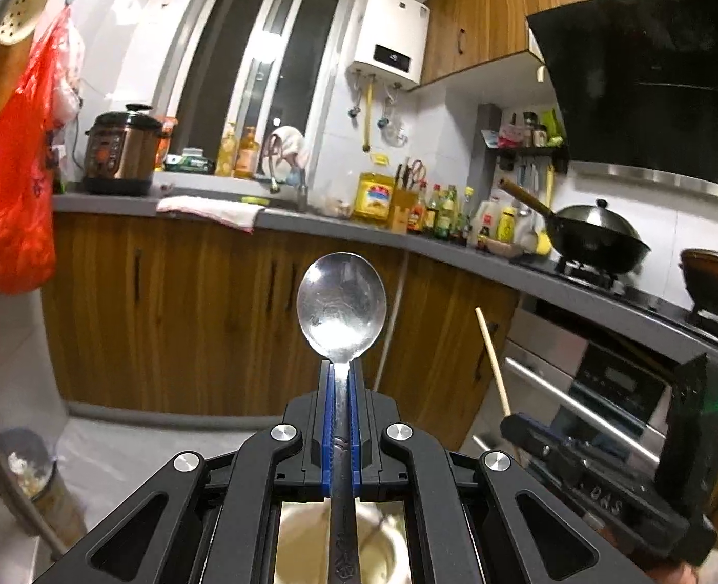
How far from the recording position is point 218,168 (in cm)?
123.9

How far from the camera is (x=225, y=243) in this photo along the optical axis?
0.818 m

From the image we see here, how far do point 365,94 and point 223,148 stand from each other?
29.14 inches

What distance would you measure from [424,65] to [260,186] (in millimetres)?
1021

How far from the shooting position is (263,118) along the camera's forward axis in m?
1.356

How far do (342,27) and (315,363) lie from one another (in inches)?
69.68

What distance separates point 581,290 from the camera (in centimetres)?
47.7

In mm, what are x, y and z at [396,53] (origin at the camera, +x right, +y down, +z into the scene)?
(195, -1146, 1192)

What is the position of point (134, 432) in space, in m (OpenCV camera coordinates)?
(-0.791, 0.501, 0.826)

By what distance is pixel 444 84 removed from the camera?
3.990 feet

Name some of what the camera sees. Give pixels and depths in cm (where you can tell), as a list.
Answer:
- steel spoon [341, 308]: 13.4 cm
- cream ceramic holder [302, 565]
- red bag [15, 200]
- bin [35, 482]
- oven [599, 406]: 42.4 cm

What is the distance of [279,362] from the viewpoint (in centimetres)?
99.4

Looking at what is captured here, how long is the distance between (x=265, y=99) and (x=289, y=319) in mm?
1150

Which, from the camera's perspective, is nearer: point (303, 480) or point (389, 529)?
point (303, 480)

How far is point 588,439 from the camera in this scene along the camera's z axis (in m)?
0.426

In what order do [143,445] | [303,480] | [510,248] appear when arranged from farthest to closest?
[510,248], [143,445], [303,480]

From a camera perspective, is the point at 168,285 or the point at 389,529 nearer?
the point at 389,529

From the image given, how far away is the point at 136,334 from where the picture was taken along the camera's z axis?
771 millimetres
